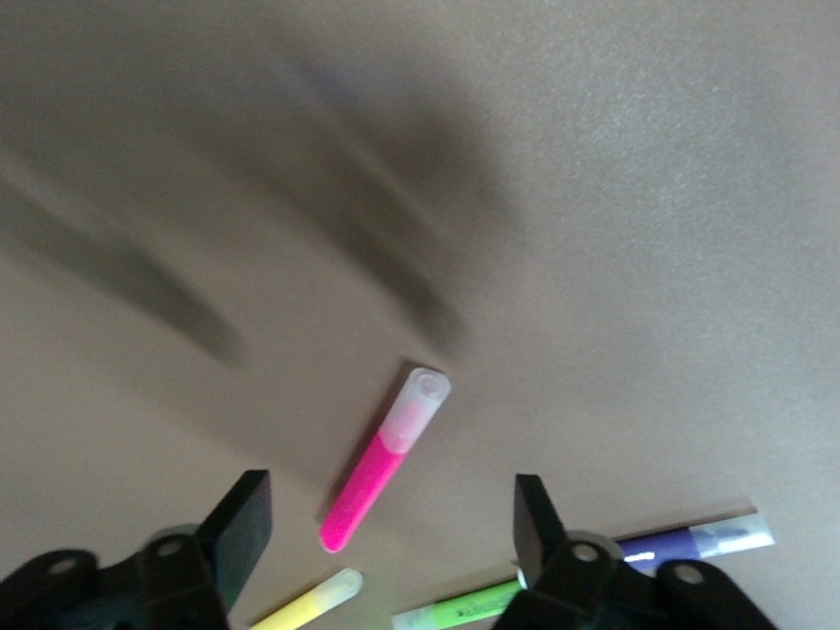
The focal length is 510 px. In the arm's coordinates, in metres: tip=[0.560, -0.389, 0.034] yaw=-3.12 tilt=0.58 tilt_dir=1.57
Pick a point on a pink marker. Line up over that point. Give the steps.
Pink marker: pixel (427, 387)
Spot straight below the gripper: (396, 429)
Offset right in the image ~ 0.011 m
Offset up in the image ~ 0.019 m
Image right, in the arm's axes = (cos(yaw), sin(yaw)) = (cos(-3.12), sin(-3.12)) = (-1.000, -0.022)
Image up, in the arm's axes = (-sin(yaw), cos(yaw)) = (0.022, -1.000)
Move = offset right * image right + offset up * image up = 0.011 * (-1.000, -0.022) + 0.019 * (0.022, -1.000) = (-0.011, -0.019) m
Goal = tip + move = (0.560, -0.389) + (-0.011, -0.019) = (0.549, -0.408) m
Length of the move = sqrt((-0.011)**2 + (-0.019)**2) = 0.022 m
Lined up to begin with (within 0.02 m)? 0.022 >= 0.02, so no
